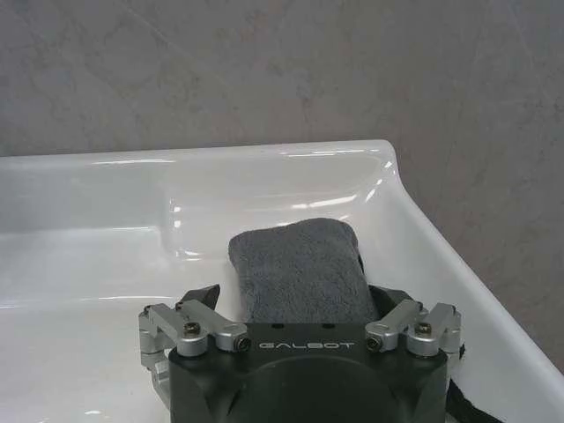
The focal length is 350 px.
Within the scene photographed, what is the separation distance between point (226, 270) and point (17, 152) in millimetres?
224

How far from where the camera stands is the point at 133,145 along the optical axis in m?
0.320

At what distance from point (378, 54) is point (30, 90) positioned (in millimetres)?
300

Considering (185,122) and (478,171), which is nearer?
(185,122)

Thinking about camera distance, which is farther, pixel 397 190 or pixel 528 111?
pixel 528 111

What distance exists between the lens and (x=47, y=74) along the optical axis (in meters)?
0.282

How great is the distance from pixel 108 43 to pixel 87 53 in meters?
0.020

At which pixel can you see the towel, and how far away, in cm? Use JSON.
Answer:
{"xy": [300, 265], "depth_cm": 21.7}

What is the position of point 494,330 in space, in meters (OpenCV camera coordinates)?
(0.114, 0.061, 0.179)

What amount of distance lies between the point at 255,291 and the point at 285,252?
0.127 ft

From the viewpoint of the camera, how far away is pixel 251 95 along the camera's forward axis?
0.308 m

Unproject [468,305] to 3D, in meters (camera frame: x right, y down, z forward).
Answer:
(0.110, 0.053, 0.198)

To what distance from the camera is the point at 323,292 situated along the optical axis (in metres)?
0.196

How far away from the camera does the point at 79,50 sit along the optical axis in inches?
10.86

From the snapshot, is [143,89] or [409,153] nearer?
[143,89]

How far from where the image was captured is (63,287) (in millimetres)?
272

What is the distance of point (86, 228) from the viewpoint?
12.71 inches

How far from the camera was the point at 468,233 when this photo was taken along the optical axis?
422 mm
